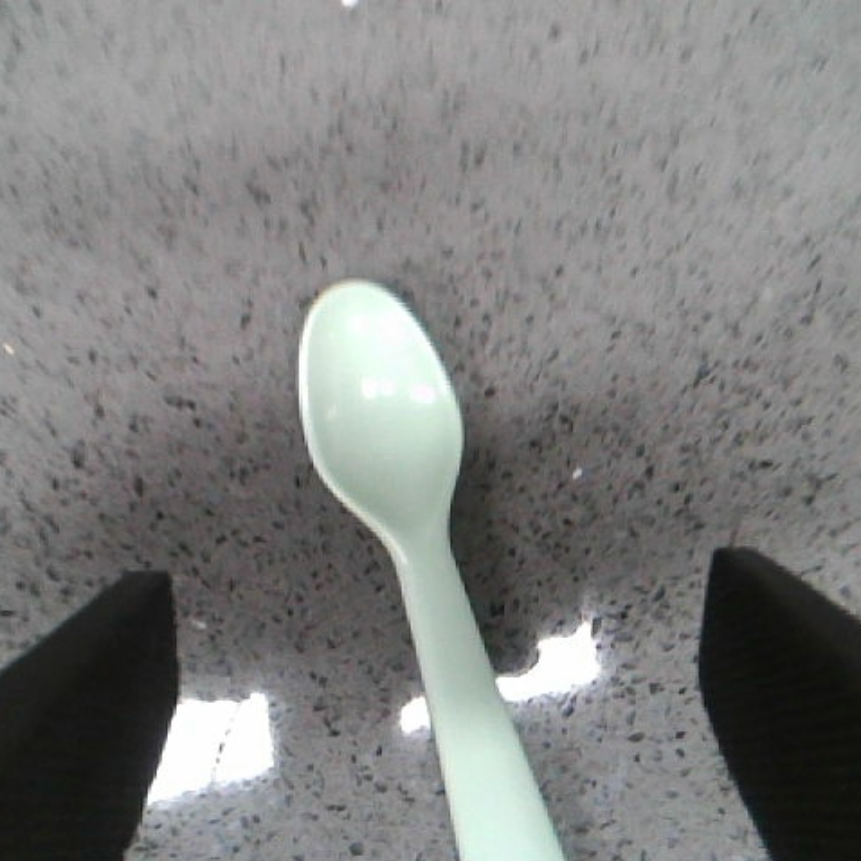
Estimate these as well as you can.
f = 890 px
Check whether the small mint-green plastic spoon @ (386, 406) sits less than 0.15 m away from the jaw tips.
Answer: Yes.
